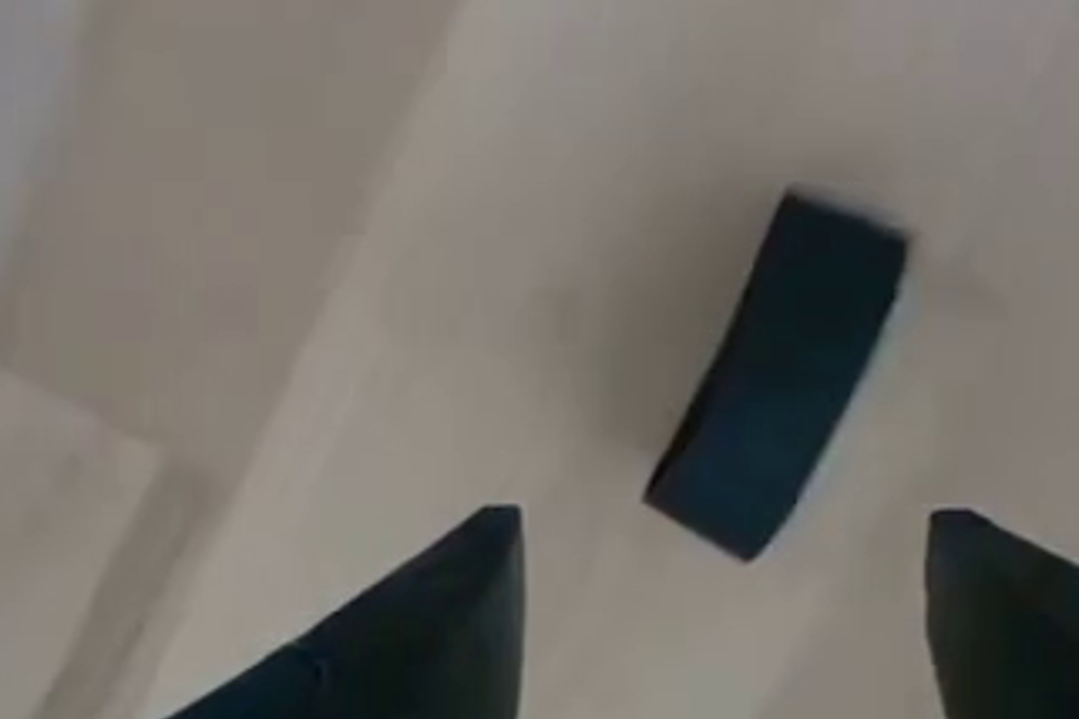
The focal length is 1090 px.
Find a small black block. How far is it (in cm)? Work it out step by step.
Position in the image: (727, 485)
Edges: (705, 537), (855, 217)
Size in pixels = √((855 − 705)² + (537 − 217)²) = 353 px
Actual size ≈ 5.1 cm
Distance from the camera = focal length × actual size / size in pixels = 1090 × 5.1 / 353 = 15.7 cm
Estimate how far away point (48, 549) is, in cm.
18.3
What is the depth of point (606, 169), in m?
0.160
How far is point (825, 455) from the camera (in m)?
0.168
